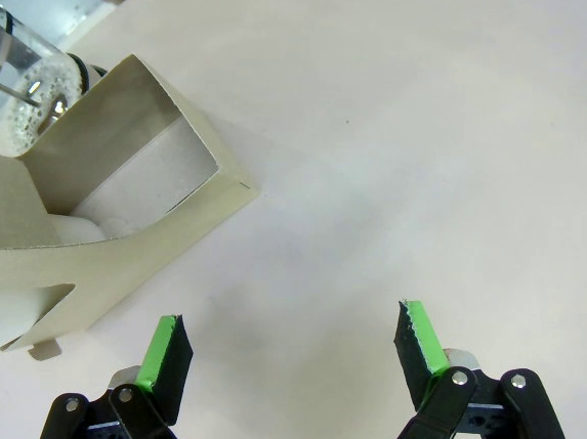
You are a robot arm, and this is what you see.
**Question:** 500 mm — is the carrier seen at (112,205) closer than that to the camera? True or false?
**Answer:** true

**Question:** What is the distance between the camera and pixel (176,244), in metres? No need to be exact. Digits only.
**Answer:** 0.23

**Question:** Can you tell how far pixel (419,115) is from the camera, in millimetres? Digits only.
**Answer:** 240

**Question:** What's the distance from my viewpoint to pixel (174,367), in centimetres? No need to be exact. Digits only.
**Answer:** 11

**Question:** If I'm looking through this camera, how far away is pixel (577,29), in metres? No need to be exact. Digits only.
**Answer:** 0.23

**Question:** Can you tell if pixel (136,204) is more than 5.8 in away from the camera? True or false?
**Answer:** true

